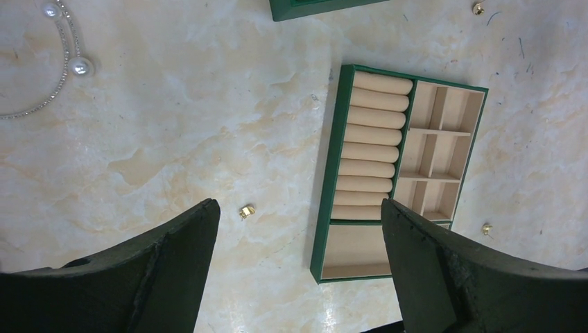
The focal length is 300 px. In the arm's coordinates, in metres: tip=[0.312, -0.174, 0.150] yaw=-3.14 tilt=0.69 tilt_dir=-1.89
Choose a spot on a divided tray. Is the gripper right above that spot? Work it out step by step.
Divided tray: at (399, 166)
Going straight down, the gripper lands at: (261, 156)
Error right in the image ≈ 0.134 m
Error up in the image ≈ -0.013 m
Image right, in the arm's axes = (cos(yaw), sin(yaw)) = (cos(-3.14), sin(-3.14)) = (-1.000, -0.002)
Image up, in the arm's axes = (-sin(yaw), cos(yaw)) = (0.002, -1.000)
Move = error right × image right + error up × image up = 0.134 × (-1.000, -0.002) + (-0.013) × (0.002, -1.000) = (-0.134, 0.013) m
Target = tip + move = (0.312, -0.174) + (-0.134, 0.013) = (0.178, -0.161) m
Length of the move = √((-0.134)² + 0.013²) = 0.135 m
Lined up (within 0.02 m)? 0.135 ≥ 0.02, so no
